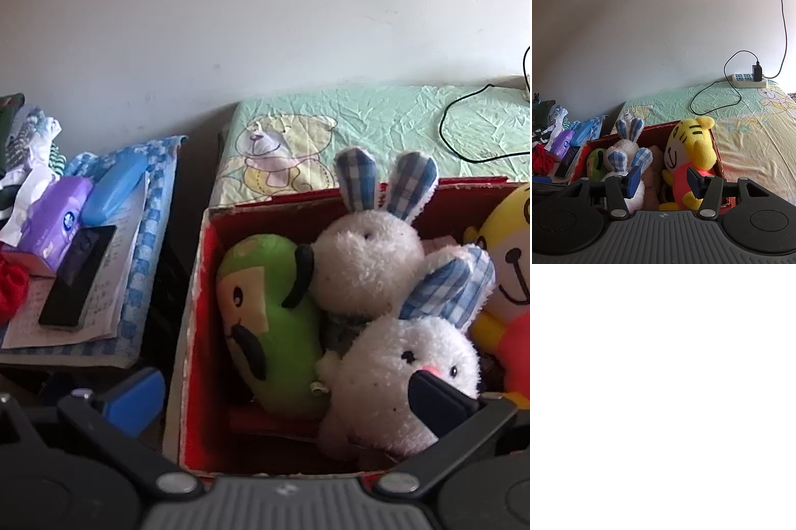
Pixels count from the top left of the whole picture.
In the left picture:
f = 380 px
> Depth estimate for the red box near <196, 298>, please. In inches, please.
approximately 9.1 inches
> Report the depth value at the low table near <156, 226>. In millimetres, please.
approximately 501 millimetres
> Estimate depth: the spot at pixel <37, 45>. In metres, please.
approximately 0.531 metres
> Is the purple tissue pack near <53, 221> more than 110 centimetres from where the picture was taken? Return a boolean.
false
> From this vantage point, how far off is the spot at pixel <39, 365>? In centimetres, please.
approximately 40.3 centimetres
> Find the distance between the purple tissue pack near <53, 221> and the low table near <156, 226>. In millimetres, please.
approximately 150 millimetres
